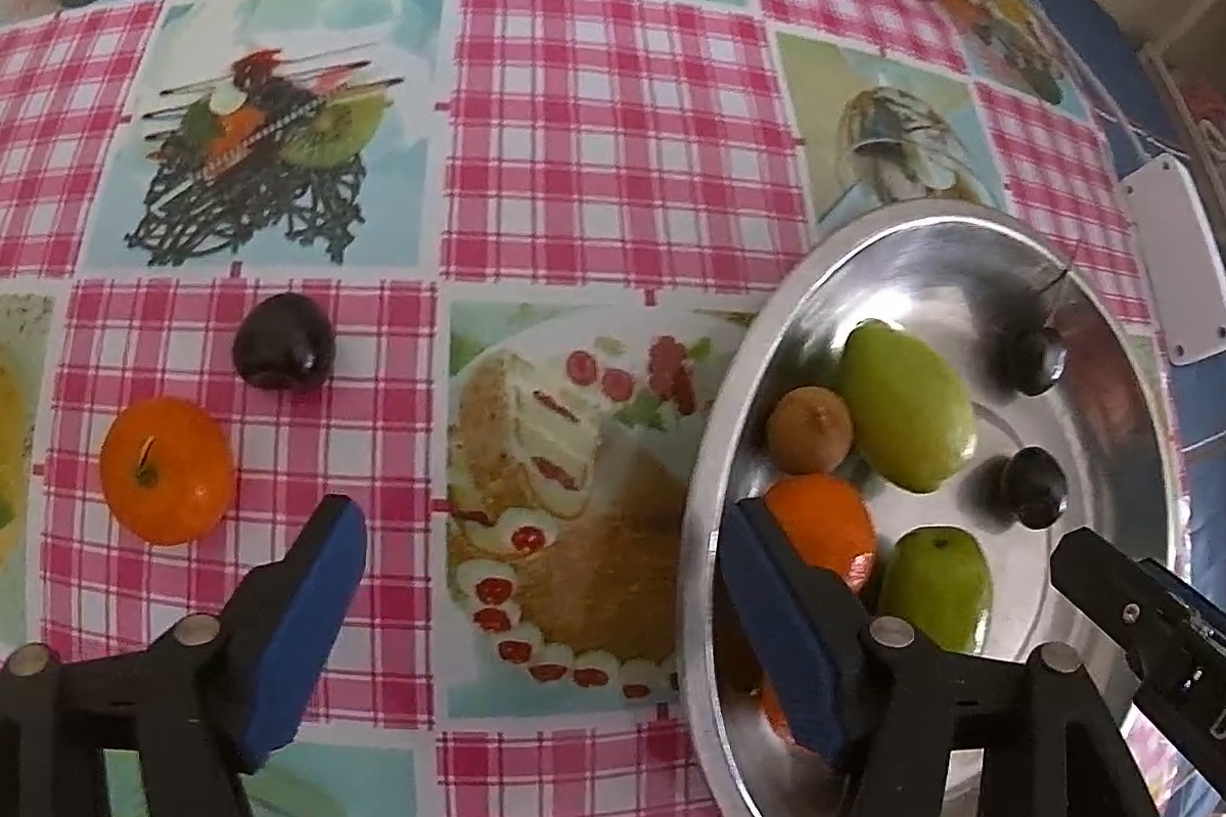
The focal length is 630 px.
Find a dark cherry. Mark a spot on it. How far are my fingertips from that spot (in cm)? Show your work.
Where the fingertips would meet: pixel (536, 500), depth ≈ 13.1 cm
Dark cherry: pixel (284, 341), depth ≈ 14.4 cm
Ahead = object depth - fingertip depth = 14.4 - 13.1 = 1.3 cm
Right of the fingertips ≈ -6.1 cm
Down from the fingertips ≈ -3.4 cm
Straight-line distance = √(ahead² + right² + down²) = √(1.3² + (-6.1)² + (-3.4)²) = 7.1 cm
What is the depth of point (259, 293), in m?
0.17
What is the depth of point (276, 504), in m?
0.15
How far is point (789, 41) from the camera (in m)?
0.22
